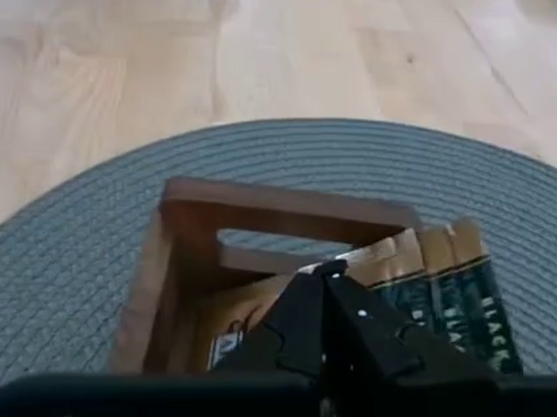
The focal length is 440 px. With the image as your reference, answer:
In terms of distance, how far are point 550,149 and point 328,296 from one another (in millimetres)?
216

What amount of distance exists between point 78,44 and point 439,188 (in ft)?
0.694

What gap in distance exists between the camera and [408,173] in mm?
217

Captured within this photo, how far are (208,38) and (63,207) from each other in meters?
0.143

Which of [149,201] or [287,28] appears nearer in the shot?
[149,201]

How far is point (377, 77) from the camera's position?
0.263 meters

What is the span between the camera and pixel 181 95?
0.229 metres

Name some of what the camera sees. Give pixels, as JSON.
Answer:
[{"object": "tan-and-green sachets", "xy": [436, 282]}]

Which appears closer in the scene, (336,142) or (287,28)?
(336,142)

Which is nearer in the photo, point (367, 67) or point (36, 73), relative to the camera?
point (36, 73)

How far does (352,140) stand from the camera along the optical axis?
0.740 feet

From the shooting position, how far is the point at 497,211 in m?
0.208

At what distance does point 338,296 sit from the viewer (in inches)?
3.43

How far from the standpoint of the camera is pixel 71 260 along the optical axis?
0.164 m

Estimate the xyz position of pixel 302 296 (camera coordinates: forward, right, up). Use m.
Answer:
(0.087, 0.005, -0.018)

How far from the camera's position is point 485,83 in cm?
27.4

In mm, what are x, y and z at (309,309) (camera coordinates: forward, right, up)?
(81, 6, -19)
